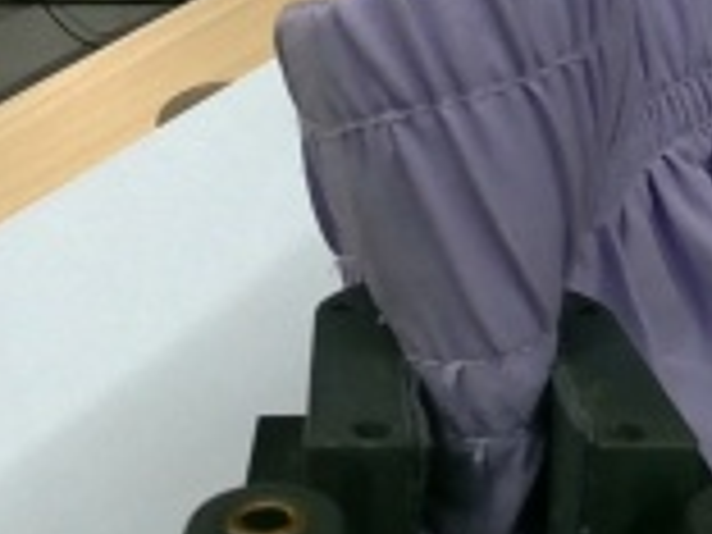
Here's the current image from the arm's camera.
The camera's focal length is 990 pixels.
The straight-line distance between the spot at 280,531 and the fabric at pixel 481,408 is 0.027 m.
The fabric at pixel 481,408 appears at a camera distance of 0.089 m.
Seen from the camera, of the spot at 536,120 and the spot at 79,476 the further one is the spot at 79,476.
From the lens, the spot at 38,166 is about 0.402 m away.
The distance between the camera and the spot at 399,125 comes out to 0.084 m.
From the lens, the spot at 394,111 is about 0.084 m away.
The distance separating the spot at 399,125 and the spot at 38,166 is roughly 0.345 m.
The real-world distance between the spot at 394,111 and the spot at 536,120 is approximately 0.013 m.
